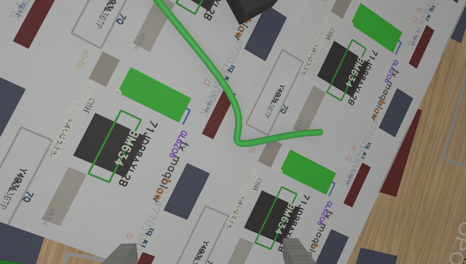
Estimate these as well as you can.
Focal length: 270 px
Distance from the claw tips to the spot at [9, 107] is estimated at 21 centimetres.
In the photo, the spot at [125, 194] is found to the left of the gripper.
The Euclidean distance from the gripper fingertips to the spot at [279, 56] is 20 centimetres.
The distance from the camera to the spot at [125, 194] is 24 centimetres.
